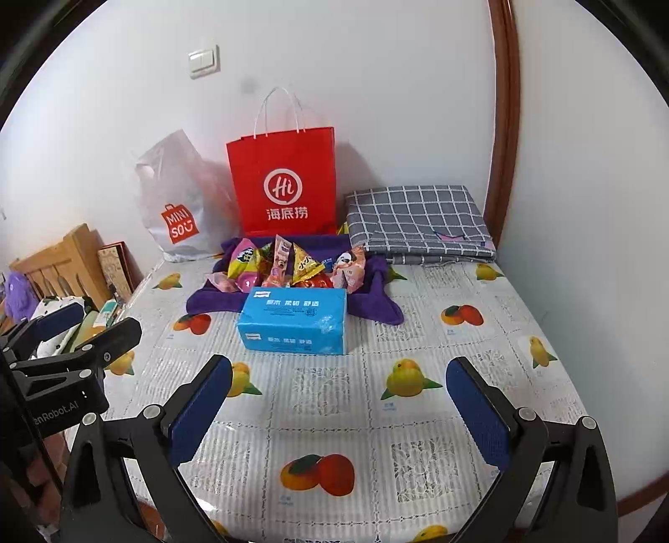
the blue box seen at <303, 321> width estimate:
4 inches
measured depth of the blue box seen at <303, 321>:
14 inches
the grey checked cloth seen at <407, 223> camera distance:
23 inches
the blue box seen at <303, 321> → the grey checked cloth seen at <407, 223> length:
14 inches
